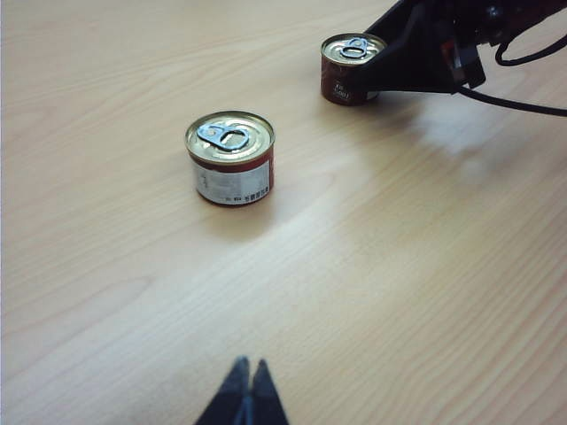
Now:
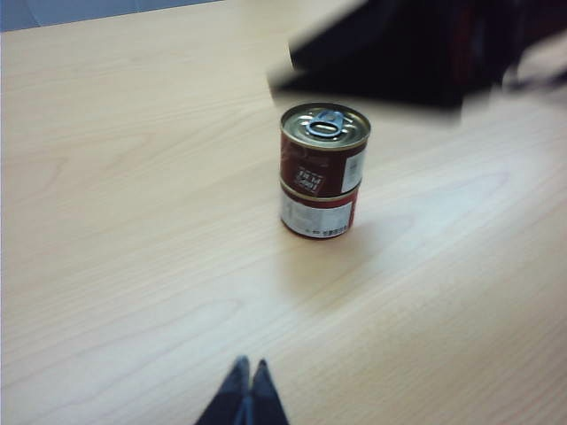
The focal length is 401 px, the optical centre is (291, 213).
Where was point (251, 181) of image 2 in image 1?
[163, 150]
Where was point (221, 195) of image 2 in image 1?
[131, 167]
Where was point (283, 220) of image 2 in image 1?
[198, 191]
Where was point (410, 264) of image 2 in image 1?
[330, 221]
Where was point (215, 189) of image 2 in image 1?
[124, 161]
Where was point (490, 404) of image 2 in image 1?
[406, 350]
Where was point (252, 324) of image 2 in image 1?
[164, 300]
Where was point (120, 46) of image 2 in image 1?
[18, 17]
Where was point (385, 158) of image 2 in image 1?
[307, 115]
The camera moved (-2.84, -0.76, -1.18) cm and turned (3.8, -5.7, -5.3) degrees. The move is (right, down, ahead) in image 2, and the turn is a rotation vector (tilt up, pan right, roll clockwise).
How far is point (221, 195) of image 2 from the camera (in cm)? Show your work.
Match in image 1: (131, 167)
Lens distortion: small
With the camera's turn undone = (131, 167) rotated by (-3.8, 5.7, 5.3) degrees = (180, 183)
Disparity in x = 180 - 221 = -41 px
Pixels from centre = 180 - 291 = -111 px
Depth = (focal length * move right - pixels from centre * move ahead) / disparity = (401 * (-2.84) - (-111) * (-1.18)) / (-41) = (-1138.84 - 130.98) / (-41) = -1269.82 / (-41) = 31.0 cm
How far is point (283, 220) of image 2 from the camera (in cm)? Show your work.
Match in image 1: (198, 191)
Lens distortion: small
With the camera's turn undone = (198, 191) rotated by (-3.8, 5.7, 5.3) degrees = (240, 211)
Disparity in x = 240 - 283 = -43 px
Pixels from centre = 240 - 291 = -51 px
Depth = (focal length * move right - pixels from centre * move ahead) / disparity = (401 * (-2.84) - (-51) * (-1.18)) / (-43) = (-1138.84 - 60.18) / (-43) = -1199.02 / (-43) = 27.9 cm
